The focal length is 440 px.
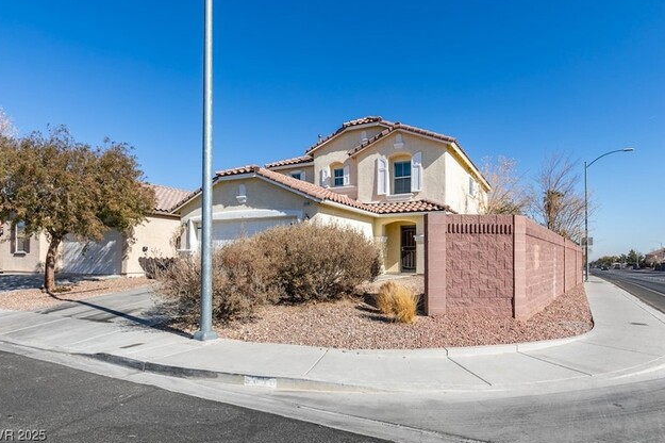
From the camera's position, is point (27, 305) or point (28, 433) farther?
point (27, 305)

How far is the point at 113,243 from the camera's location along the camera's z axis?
70.3 ft

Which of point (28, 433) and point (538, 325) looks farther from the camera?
point (538, 325)

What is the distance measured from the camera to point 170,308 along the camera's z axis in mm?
10309

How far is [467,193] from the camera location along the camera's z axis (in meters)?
25.0

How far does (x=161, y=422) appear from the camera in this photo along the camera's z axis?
4.81 meters

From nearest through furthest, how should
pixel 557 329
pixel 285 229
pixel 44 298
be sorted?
pixel 557 329
pixel 285 229
pixel 44 298

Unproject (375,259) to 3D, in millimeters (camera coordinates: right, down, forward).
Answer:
(1218, 1077, 12686)

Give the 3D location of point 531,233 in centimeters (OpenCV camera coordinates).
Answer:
(524, 32, 1169)

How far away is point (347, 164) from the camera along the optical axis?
24258 millimetres

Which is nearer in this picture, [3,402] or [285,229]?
[3,402]

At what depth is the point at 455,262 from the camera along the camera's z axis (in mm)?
10284

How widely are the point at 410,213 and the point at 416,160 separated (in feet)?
11.2

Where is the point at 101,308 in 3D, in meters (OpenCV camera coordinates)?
(-6.51, 2.44, 12.51)

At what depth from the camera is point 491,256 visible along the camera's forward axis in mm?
10403

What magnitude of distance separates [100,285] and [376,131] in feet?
50.7

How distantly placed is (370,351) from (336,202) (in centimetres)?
993

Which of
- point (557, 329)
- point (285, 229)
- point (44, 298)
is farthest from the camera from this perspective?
point (44, 298)

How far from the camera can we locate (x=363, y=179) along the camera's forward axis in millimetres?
23003

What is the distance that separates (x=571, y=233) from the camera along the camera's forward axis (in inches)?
1451

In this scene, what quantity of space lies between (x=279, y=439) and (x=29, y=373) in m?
4.69

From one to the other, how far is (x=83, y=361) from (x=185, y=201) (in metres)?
12.5

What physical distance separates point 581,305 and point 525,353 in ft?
27.9
